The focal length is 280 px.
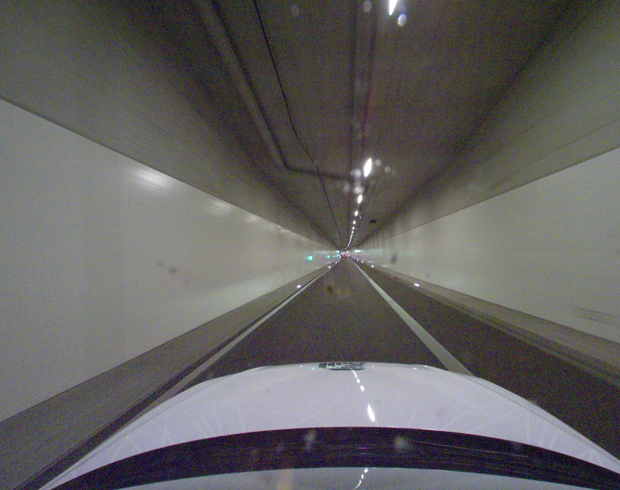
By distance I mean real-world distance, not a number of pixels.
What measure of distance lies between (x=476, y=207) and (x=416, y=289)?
466cm

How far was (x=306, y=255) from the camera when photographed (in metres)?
23.5

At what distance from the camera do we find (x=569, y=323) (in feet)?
16.2

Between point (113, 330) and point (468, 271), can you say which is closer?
point (113, 330)

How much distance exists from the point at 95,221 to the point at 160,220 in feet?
4.40

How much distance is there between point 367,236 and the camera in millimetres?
54122

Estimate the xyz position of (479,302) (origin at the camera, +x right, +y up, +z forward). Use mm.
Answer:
(5168, -1714, 8107)

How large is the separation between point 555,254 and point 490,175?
3266 mm

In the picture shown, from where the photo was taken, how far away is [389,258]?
27372mm

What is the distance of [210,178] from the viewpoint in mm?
7360

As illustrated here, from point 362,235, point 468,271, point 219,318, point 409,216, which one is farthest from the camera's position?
point 362,235

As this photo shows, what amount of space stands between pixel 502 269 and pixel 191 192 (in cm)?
799

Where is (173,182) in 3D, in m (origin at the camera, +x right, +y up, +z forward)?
(-2.60, 1.17, 5.80)

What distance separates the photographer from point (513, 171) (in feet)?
21.8

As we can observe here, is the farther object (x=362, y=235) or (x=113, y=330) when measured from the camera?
(x=362, y=235)

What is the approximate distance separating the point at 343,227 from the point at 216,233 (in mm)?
28531

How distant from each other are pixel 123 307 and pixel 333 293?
8.01 m

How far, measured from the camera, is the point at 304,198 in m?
17.0

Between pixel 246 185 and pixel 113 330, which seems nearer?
pixel 113 330

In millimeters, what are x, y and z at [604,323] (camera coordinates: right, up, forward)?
(4868, -1287, 4195)

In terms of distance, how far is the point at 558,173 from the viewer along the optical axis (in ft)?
17.0

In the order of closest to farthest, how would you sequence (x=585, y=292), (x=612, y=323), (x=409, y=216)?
(x=612, y=323), (x=585, y=292), (x=409, y=216)

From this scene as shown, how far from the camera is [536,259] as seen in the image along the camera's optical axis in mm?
5865
